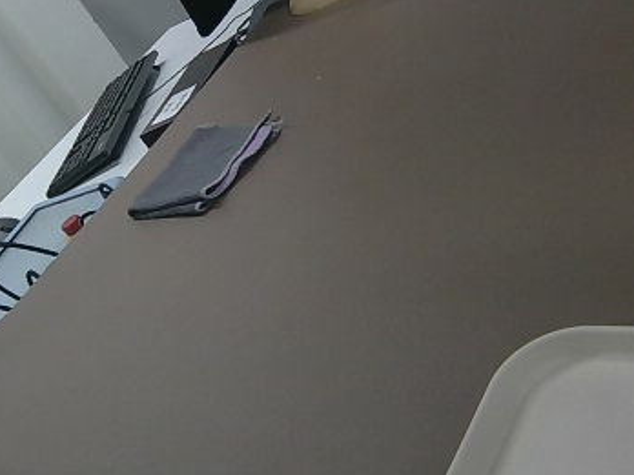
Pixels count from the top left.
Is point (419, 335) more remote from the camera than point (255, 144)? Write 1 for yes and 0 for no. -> 0
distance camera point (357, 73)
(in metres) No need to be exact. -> 0.77m
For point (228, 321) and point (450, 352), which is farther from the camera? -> point (228, 321)
